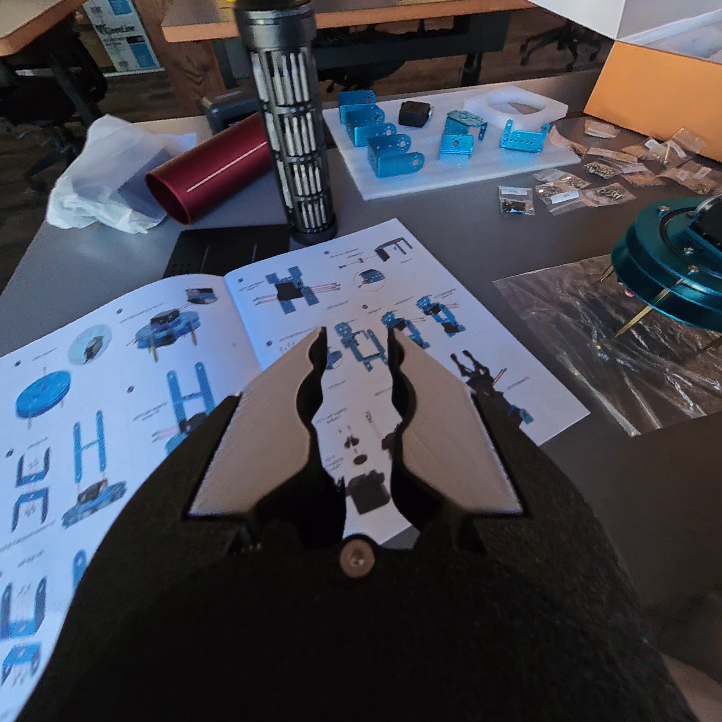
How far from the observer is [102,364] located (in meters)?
0.25

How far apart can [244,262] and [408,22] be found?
4.139 feet

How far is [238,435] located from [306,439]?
0.059 ft

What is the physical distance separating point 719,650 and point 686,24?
33.05 inches

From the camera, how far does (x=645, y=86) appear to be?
0.43m

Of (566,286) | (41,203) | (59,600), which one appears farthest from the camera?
(41,203)

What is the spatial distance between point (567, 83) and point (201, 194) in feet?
2.28

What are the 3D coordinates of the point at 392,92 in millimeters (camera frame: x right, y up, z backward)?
(254, 2185, -2473)

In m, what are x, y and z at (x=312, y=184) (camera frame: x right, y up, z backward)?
(-0.047, 0.171, -0.296)

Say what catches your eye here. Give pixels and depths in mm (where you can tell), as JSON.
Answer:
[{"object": "black cage-like bit holder", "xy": [291, 125], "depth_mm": 252}, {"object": "clear plastic bag", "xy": [613, 350]}, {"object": "open instruction booklet", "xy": [162, 350], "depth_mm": 251}, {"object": "white foam sheet", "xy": [463, 175], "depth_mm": 408}, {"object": "black servo", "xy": [711, 224], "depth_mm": 213}, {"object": "red tube", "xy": [210, 169], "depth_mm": 349}]

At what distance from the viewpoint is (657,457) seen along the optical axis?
0.22 m

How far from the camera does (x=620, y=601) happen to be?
0.05 meters

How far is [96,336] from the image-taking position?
0.884ft

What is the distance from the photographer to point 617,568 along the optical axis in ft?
0.18

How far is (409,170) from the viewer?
411mm

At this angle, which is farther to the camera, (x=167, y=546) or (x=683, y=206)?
(x=683, y=206)

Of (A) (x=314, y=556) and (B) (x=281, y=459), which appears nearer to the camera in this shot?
(A) (x=314, y=556)

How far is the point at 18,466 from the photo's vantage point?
0.728 feet
